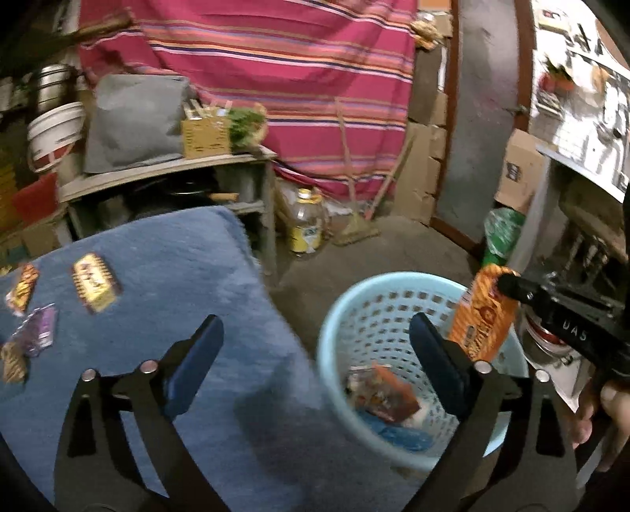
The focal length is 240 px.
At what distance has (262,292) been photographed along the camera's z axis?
0.942 ft

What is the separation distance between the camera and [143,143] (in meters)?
0.596

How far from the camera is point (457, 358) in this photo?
2.80 inches

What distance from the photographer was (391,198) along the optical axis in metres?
1.632

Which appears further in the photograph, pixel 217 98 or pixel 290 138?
pixel 290 138

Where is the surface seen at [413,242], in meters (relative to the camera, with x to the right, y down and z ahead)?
(0.609, -0.057, 1.427)

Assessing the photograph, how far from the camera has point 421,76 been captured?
1.205m

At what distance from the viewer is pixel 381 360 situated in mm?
381

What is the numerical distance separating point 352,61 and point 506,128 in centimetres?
93.5

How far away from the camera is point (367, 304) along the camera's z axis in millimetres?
300

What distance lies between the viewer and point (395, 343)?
1.195ft

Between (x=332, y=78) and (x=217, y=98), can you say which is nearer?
(x=217, y=98)

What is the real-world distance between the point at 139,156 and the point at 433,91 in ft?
5.449

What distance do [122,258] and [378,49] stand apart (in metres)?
1.551

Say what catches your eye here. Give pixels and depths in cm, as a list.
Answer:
- wrapper (486, 311): 17.3 cm
- light blue basket (394, 292): 31.4 cm
- blue cloth (177, 276): 27.7 cm

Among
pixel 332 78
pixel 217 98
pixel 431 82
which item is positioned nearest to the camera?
pixel 217 98

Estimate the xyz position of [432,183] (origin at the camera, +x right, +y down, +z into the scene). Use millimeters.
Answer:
(799, -463, 1482)

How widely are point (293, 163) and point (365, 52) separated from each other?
79.9cm
